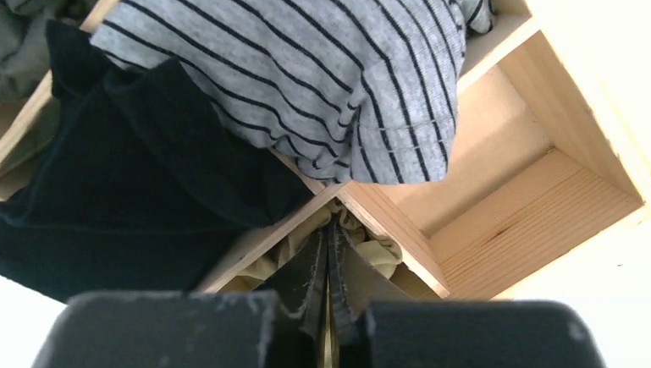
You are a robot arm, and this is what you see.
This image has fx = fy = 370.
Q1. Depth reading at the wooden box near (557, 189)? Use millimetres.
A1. About 144 mm.

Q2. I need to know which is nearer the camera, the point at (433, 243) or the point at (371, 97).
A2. The point at (371, 97).

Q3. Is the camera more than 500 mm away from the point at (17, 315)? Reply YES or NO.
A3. NO.

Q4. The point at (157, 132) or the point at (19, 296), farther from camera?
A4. The point at (19, 296).

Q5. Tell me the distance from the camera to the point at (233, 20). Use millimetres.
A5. About 78 mm.

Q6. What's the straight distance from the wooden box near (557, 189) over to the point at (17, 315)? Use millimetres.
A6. About 286 mm.

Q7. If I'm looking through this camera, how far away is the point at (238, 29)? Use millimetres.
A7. About 78 mm.

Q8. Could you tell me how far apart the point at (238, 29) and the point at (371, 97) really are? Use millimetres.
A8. About 32 mm.

